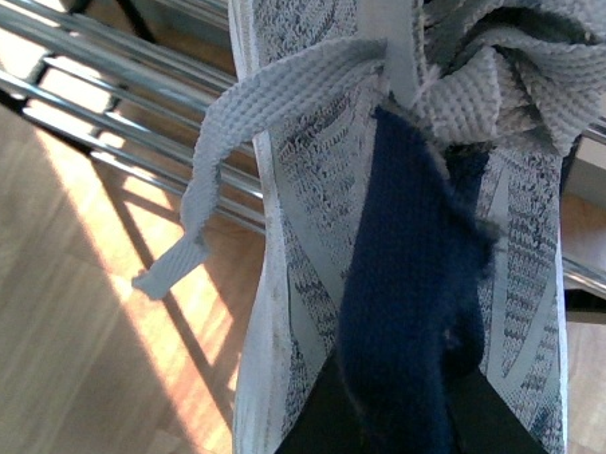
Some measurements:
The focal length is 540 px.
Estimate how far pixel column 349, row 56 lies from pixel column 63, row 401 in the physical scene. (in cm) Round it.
roughly 72 centimetres
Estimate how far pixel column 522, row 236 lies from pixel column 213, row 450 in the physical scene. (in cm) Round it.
roughly 64 centimetres
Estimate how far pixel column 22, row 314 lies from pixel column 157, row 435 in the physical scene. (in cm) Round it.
roughly 23 centimetres
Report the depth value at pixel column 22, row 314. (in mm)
roughly 703 millimetres
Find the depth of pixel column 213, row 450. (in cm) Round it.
roughly 67 centimetres
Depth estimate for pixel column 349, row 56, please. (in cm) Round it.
roughly 8 centimetres
